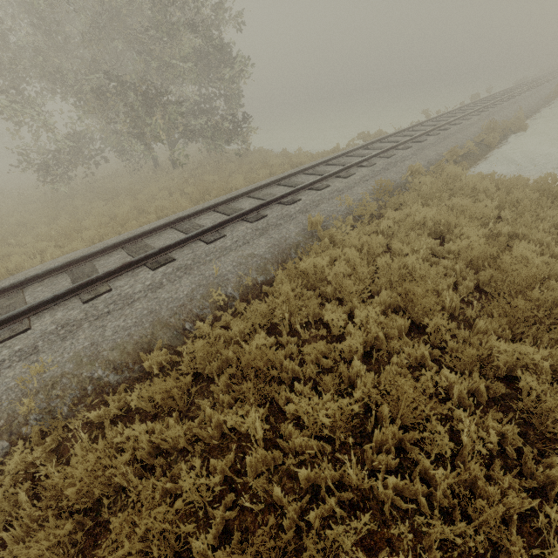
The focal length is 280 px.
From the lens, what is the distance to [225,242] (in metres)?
6.73

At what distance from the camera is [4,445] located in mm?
3596

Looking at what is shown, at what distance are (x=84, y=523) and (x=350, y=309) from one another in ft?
14.5

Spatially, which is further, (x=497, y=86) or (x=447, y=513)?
(x=497, y=86)

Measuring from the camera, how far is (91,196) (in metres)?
15.3

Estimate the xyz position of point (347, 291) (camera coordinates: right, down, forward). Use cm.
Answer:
(122, 22, 495)

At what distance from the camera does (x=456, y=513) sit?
97.6 inches

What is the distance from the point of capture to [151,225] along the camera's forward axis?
904 centimetres

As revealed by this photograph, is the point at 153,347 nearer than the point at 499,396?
No

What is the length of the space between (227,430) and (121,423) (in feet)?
4.85

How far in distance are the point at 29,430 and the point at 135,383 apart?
133 centimetres

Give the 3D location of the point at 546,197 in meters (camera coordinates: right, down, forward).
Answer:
(6.85, -2.09, 7.16)

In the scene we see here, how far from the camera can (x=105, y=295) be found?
547cm

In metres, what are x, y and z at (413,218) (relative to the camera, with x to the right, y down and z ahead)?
(3.49, -1.57, 7.23)

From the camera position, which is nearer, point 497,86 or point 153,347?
point 153,347

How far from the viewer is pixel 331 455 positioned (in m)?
3.16

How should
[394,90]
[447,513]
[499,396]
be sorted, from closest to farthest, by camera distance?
[447,513] < [499,396] < [394,90]

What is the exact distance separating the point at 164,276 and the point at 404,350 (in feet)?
15.5

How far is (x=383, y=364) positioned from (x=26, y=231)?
14.9 meters

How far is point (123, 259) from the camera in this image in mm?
6762

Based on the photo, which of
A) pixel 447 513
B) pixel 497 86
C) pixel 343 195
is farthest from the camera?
pixel 497 86

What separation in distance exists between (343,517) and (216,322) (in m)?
3.39
